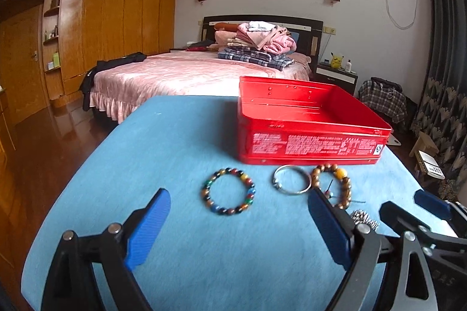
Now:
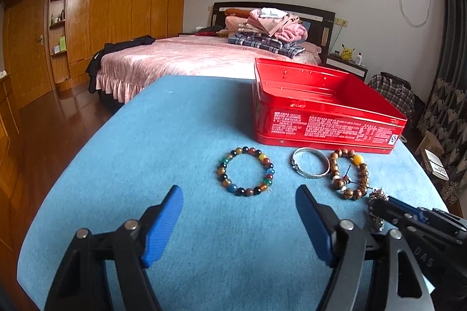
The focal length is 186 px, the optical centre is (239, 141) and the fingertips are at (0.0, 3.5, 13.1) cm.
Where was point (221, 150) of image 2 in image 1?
[206, 172]
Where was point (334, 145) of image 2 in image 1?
[317, 160]
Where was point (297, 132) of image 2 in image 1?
[278, 151]
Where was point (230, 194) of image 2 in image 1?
[213, 214]
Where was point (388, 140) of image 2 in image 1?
[372, 150]
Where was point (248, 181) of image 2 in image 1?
[230, 201]
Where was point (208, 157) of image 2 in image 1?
[194, 179]
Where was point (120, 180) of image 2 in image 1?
[113, 203]
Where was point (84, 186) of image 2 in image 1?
[80, 208]
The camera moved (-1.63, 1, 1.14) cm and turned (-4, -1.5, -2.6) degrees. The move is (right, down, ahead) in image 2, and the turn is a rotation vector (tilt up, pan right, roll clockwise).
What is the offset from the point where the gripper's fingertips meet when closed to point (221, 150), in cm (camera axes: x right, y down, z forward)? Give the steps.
In image 1: (206, 172)
Lens distortion: too large to triangulate
Depth ≈ 22.2 cm
Right of the camera = (x − centre x) × depth / focal length = (221 − 239) × 22.2 / 186 = -2.1 cm
Down from the camera = (y − centre y) × depth / focal length = (150 − 141) × 22.2 / 186 = 1.1 cm
Offset = (right, down, depth) − fingertips = (-2.1, 1.1, 22.2) − (0.0, 3.5, 13.1) = (-2.1, -2.4, 9.1) cm
Between the fingers? no
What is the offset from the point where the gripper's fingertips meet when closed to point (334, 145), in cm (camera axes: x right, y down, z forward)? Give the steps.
In image 1: (317, 160)
Lens distortion: too large to triangulate
Depth ≈ 23.3 cm
Right of the camera ≈ 13.1 cm
Down from the camera ≈ 0.4 cm
Offset = (right, down, depth) − fingertips = (13.1, 0.4, 23.3) − (0.0, 3.5, 13.1) = (13.1, -3.1, 10.2) cm
Between the fingers? no
